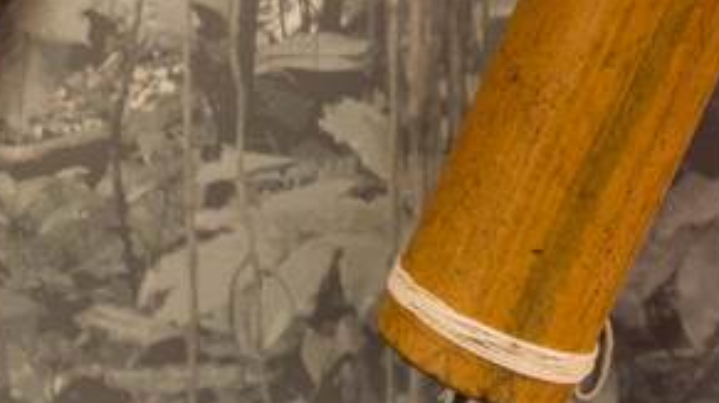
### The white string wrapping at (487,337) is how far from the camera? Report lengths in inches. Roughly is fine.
The camera is 31 inches from the white string wrapping at (487,337).

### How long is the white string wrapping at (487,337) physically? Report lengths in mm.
I'd guess 73 millimeters.

